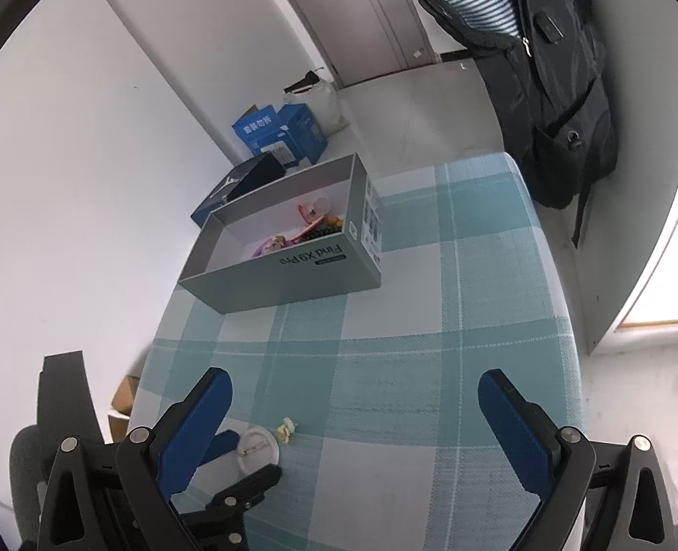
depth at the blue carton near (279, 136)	49 in
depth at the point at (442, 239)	9 in
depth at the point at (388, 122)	53 in
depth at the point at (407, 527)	5 in
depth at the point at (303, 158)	52 in
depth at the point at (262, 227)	13 in
